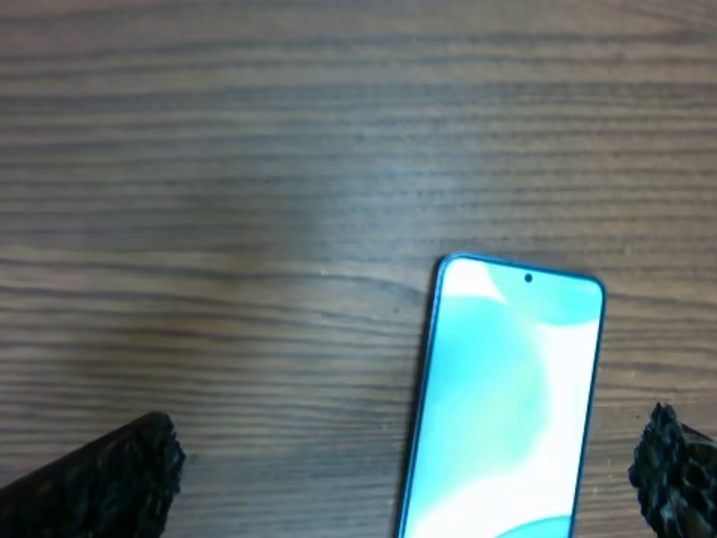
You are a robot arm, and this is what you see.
1. To aim straight at the phone at (x=498, y=446), how far up or down in the gripper frame should the gripper travel (centimetres)?
7.7 cm down
2. What's the sideways correction so the jaws line up with the phone at (x=498, y=446) (centimetres)?
3.3 cm to the right
3. How much distance separates the camera from the phone at (x=498, y=446) (centimetres)?
19.4 cm
